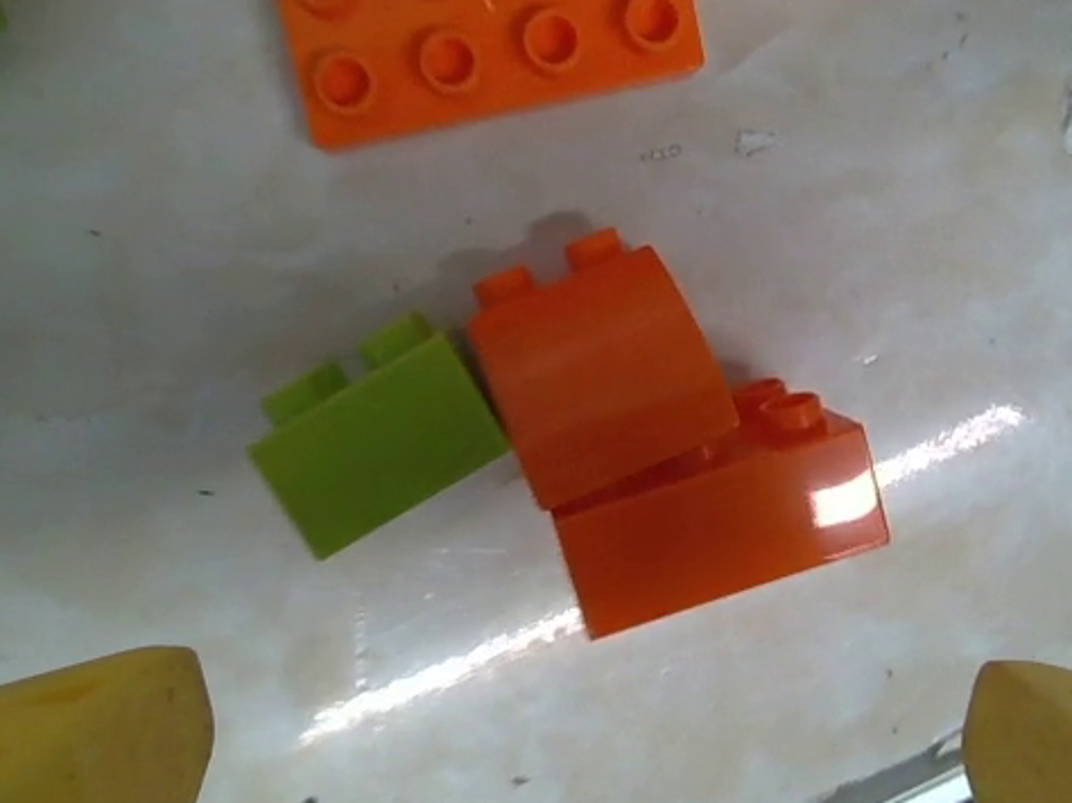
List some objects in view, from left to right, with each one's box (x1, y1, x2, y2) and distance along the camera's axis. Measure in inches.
- green toy brick: [249, 314, 507, 559], 4.8 in
- orange toy brick: [468, 228, 737, 509], 5.0 in
- orange toy brick: [554, 380, 889, 638], 5.1 in

